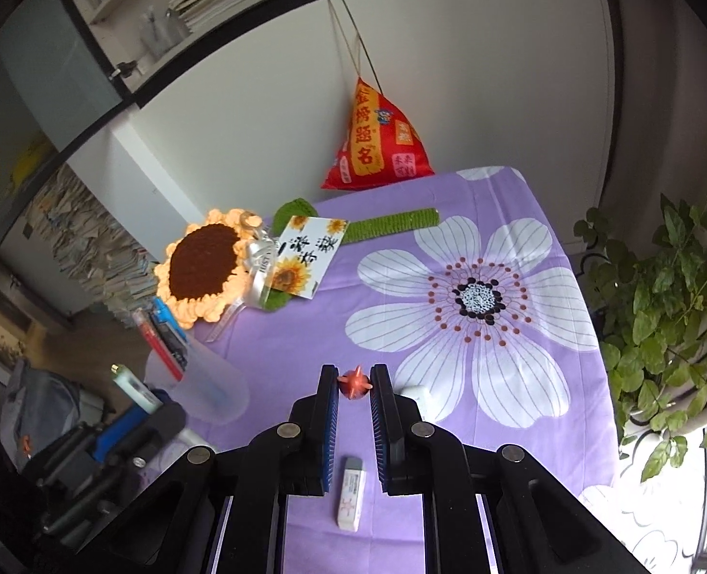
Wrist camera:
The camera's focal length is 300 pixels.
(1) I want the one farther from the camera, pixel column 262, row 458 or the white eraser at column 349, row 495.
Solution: The white eraser at column 349, row 495 is farther.
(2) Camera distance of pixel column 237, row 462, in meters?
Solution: Estimated at 0.069 meters.
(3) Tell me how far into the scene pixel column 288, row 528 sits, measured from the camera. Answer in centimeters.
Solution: About 19.5 centimeters.
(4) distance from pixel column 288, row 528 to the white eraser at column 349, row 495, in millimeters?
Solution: Around 75 millimeters.
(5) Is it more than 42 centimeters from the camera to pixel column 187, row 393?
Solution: No
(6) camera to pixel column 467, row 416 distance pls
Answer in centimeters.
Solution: The camera is 21.2 centimeters from pixel column 467, row 416.
